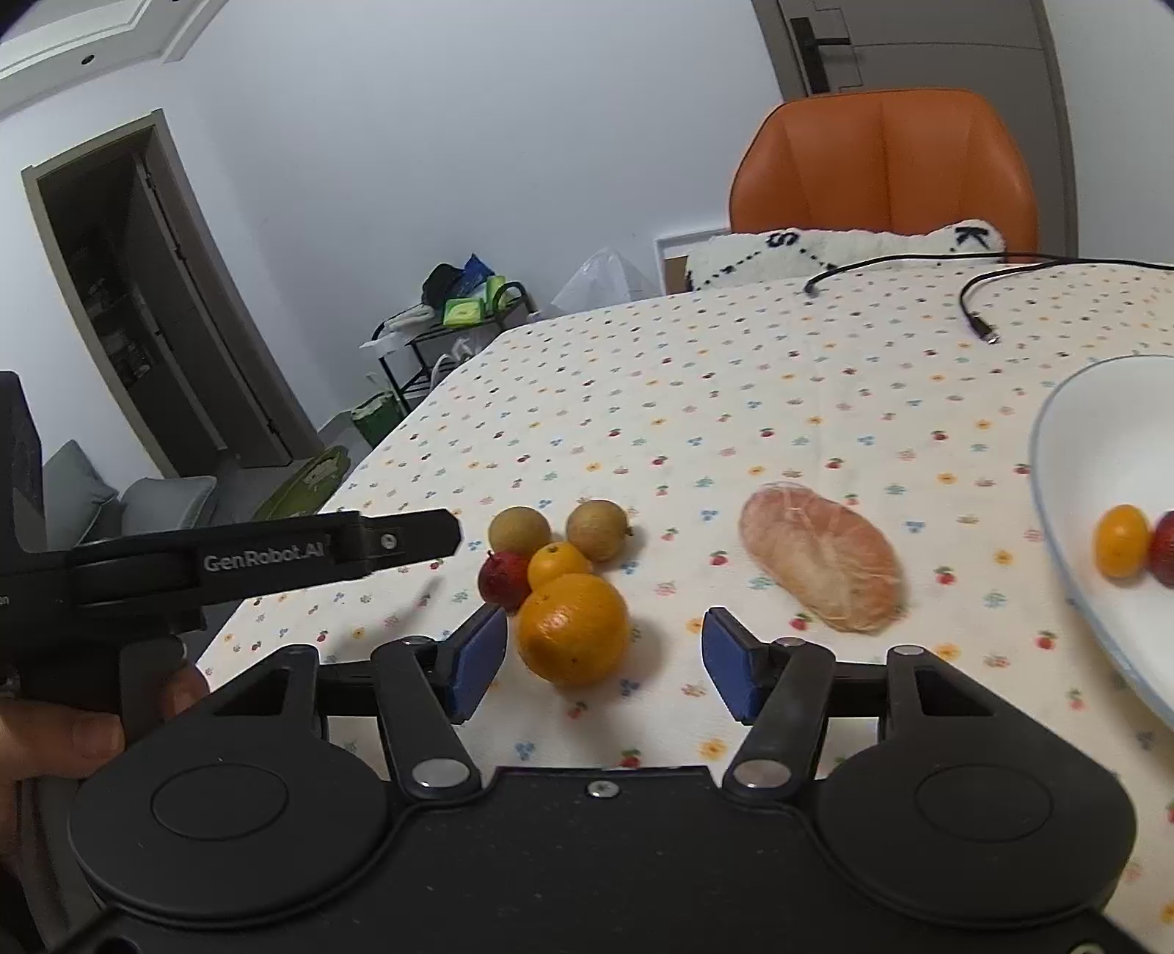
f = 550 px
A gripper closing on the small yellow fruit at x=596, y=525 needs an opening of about 2.5 centimeters.
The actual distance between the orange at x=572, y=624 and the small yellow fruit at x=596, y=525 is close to 5.9 centimeters.
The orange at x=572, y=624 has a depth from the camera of 16.8 centimeters.
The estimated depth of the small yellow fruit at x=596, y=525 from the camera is 22.0 centimeters.
